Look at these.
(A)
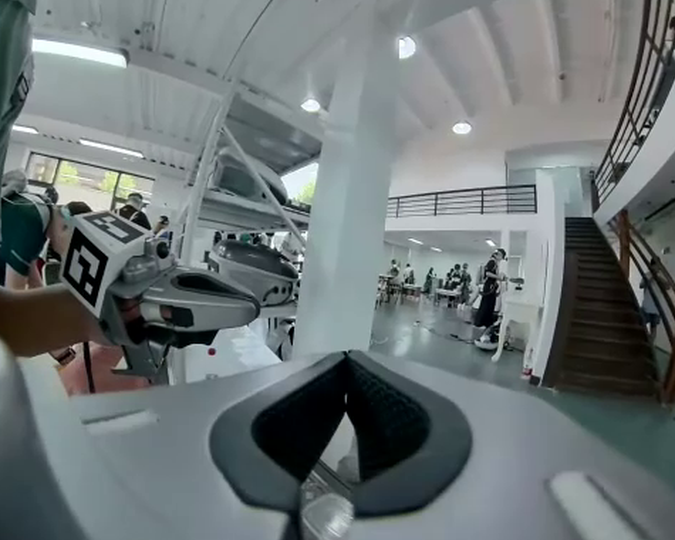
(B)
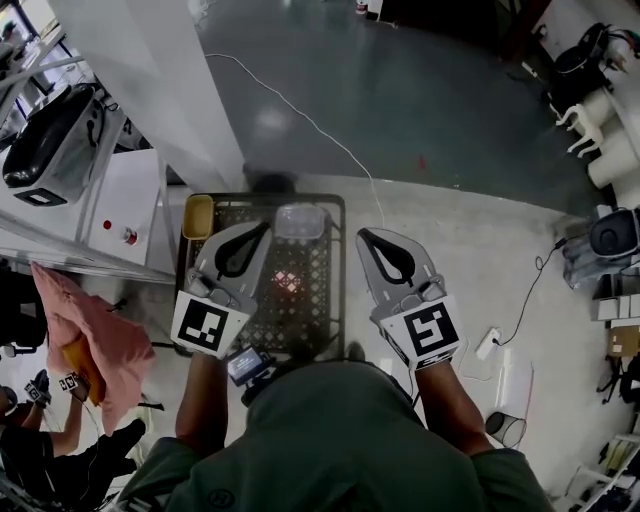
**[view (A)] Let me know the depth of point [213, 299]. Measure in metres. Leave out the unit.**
0.18

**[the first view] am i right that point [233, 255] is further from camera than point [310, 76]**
Nope.

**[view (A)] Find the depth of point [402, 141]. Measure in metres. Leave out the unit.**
6.93

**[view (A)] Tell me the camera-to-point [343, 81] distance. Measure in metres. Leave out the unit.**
0.82

